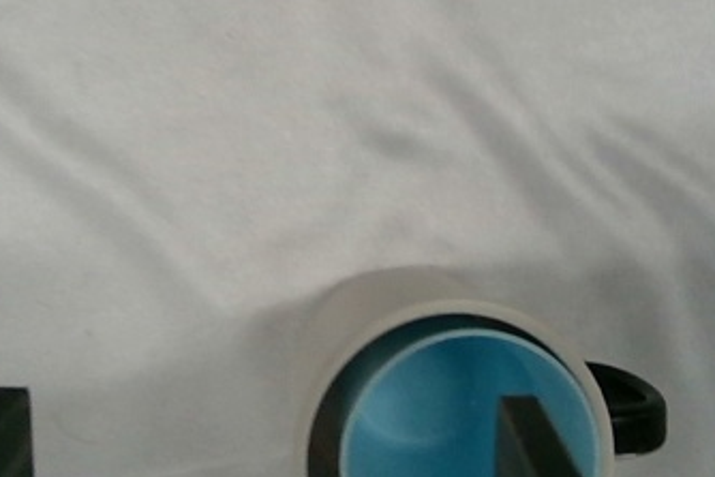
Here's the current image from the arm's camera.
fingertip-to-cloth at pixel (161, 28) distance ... 0.19 meters
